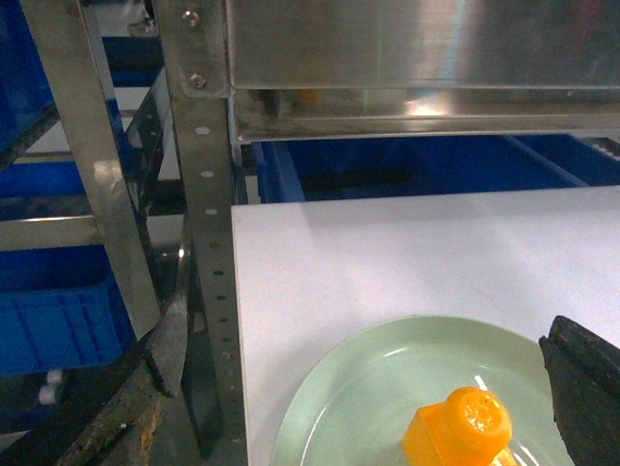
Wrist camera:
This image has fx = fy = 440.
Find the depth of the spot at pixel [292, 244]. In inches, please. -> about 12.4 in
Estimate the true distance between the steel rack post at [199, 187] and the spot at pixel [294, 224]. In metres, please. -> about 0.157 m
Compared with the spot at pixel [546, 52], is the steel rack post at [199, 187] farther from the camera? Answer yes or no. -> yes
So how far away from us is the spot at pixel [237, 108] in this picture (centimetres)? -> about 29.2 cm
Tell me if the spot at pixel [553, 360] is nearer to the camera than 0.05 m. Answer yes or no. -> no
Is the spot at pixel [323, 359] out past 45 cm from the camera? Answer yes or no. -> no
